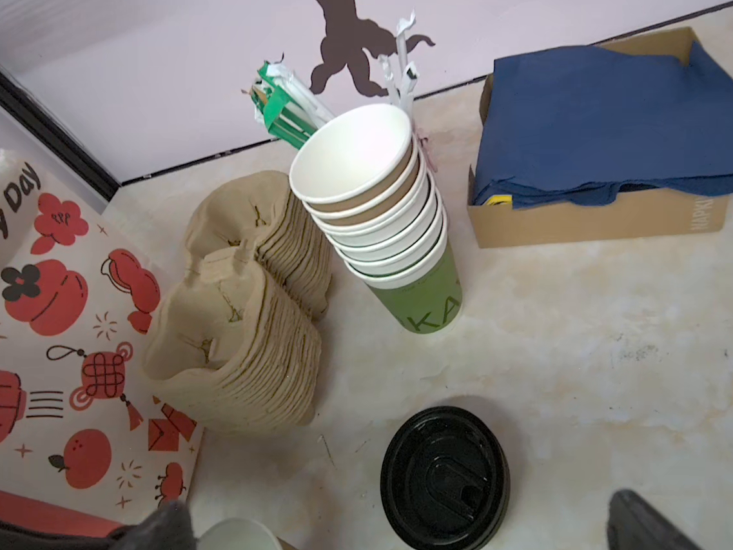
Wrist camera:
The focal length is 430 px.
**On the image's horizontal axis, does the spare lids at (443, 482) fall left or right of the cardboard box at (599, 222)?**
left

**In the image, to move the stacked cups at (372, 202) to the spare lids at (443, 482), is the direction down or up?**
down

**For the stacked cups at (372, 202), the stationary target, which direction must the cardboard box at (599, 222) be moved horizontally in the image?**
left

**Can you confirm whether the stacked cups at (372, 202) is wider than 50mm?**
yep

